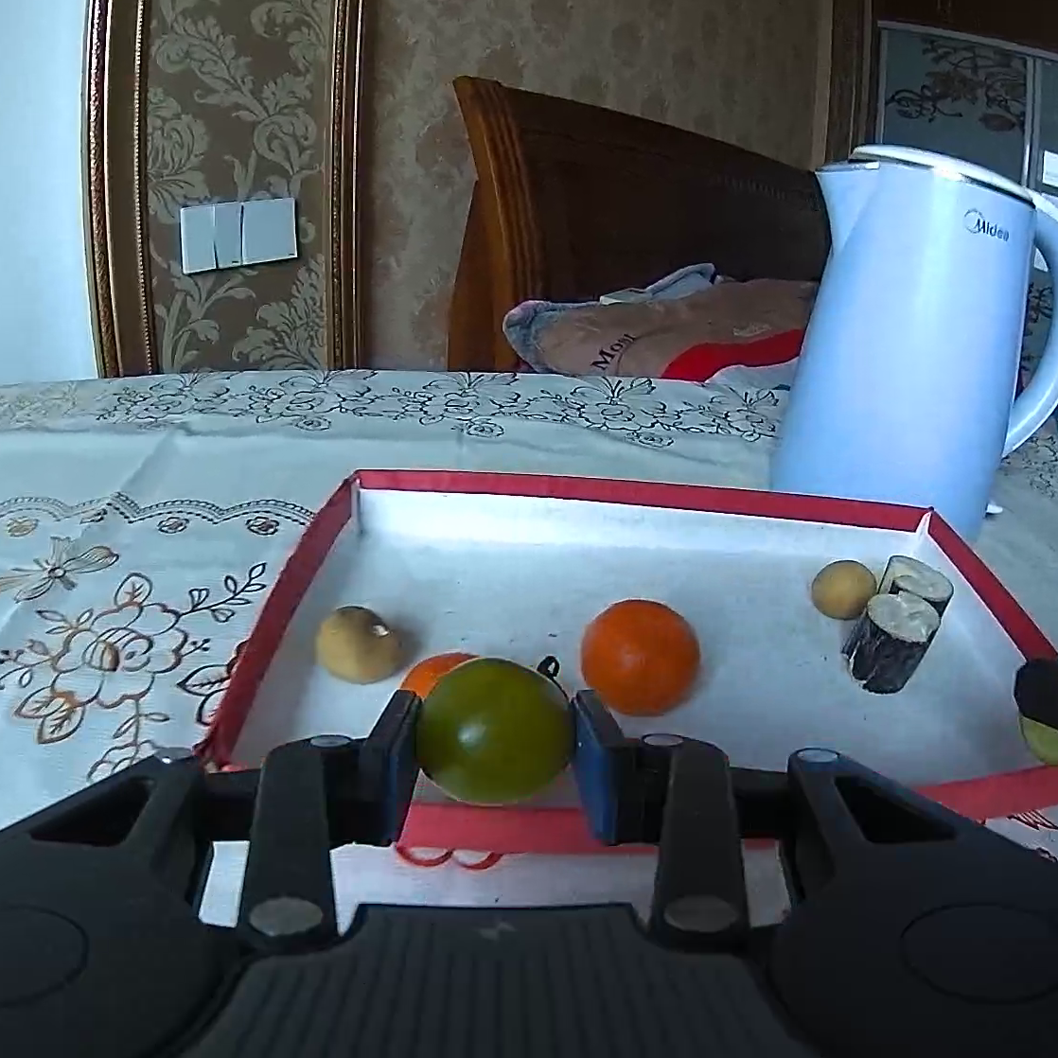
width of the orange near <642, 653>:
4.4 cm
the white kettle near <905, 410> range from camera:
34.8 cm
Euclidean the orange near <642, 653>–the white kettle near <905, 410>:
23.7 cm
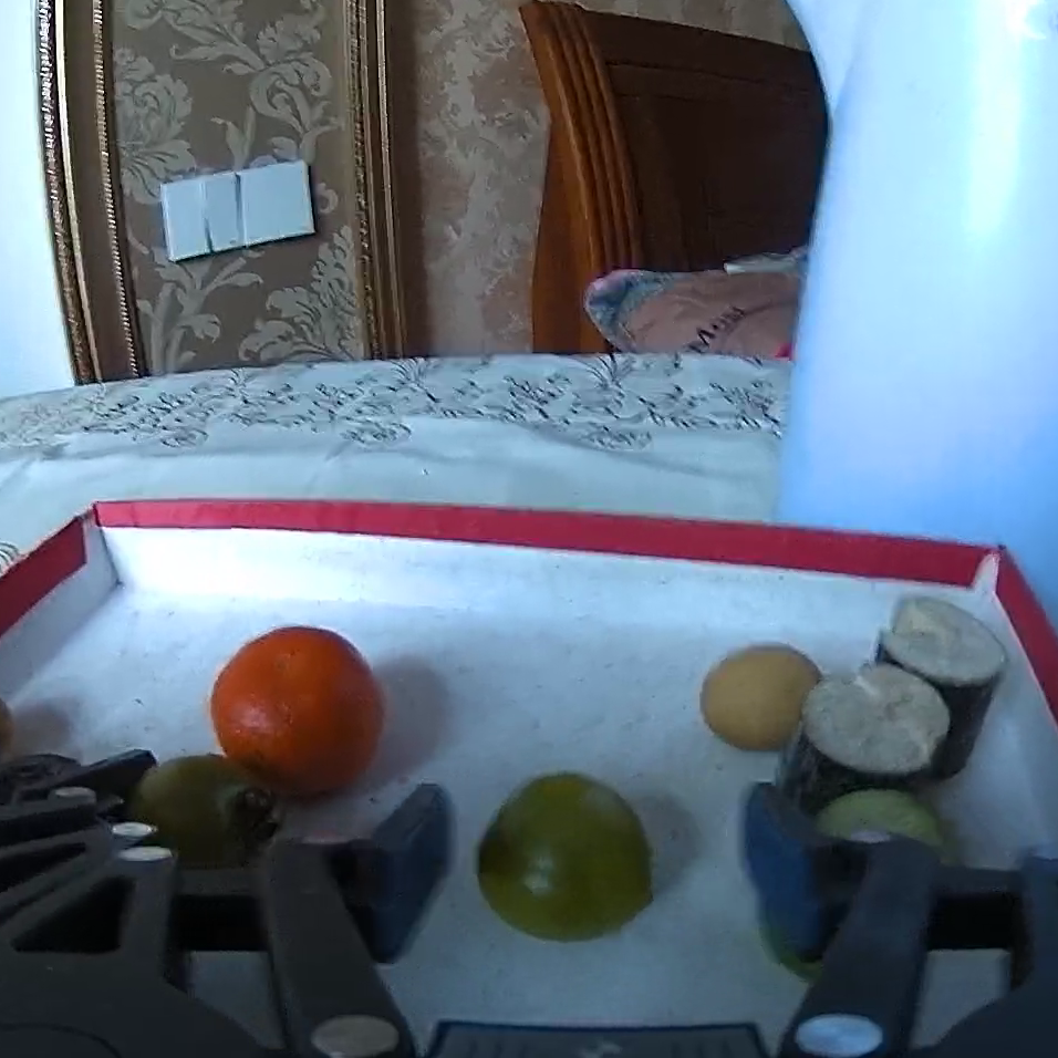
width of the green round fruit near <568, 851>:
3.4 cm
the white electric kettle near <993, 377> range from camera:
23.0 cm
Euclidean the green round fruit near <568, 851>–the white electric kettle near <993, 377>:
19.2 cm
